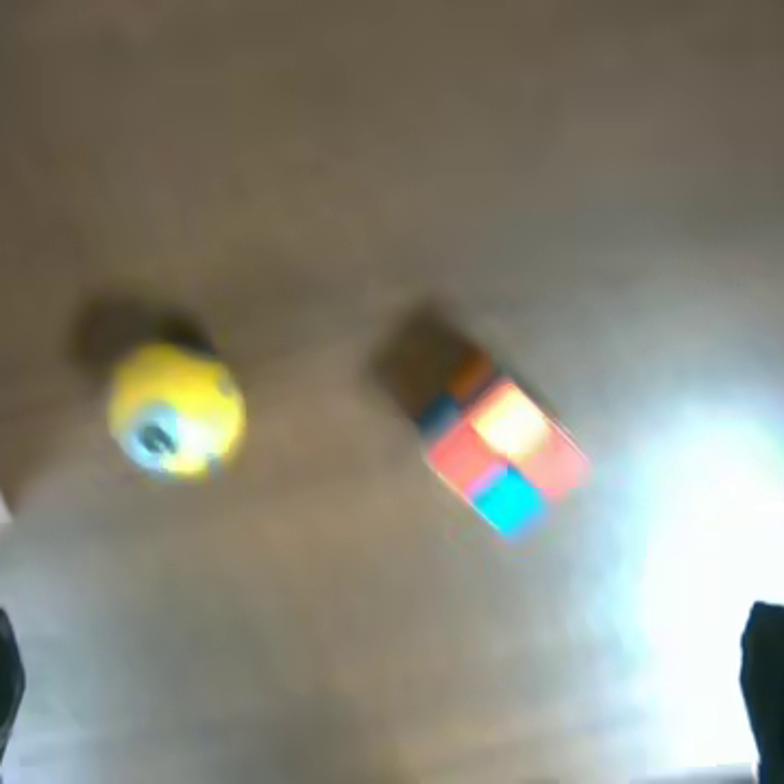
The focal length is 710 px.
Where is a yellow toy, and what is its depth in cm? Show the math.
Pixel: (177, 410)
Edge pixels: (111, 396), (243, 426)
Apparent span = sqrt((243 - 111)**2 + (426 - 396)**2) = 135 px
Real span ~ 5.7 cm
Depth = focal length * real span / apparent span = 710 * 5.7 / 135 = 30.0 cm
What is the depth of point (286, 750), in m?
0.409
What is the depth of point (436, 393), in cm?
34.6
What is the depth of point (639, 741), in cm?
40.3
